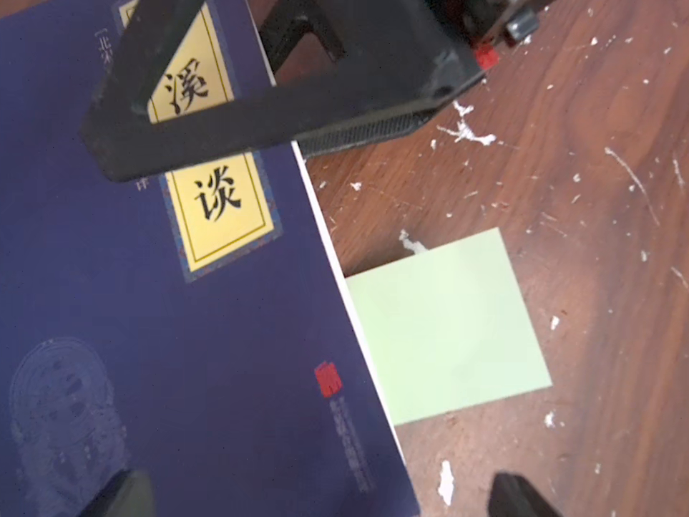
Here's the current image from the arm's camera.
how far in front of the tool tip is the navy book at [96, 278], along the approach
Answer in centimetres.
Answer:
6.6 cm
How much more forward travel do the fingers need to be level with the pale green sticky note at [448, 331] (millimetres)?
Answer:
81 mm
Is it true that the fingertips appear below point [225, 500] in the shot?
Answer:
no
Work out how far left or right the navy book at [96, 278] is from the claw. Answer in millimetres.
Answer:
left by 73 mm
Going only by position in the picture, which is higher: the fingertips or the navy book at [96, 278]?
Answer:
the navy book at [96, 278]
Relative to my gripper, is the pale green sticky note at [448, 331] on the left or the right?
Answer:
right
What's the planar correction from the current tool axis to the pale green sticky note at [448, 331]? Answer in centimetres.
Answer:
right by 4.9 cm, then down by 3.9 cm
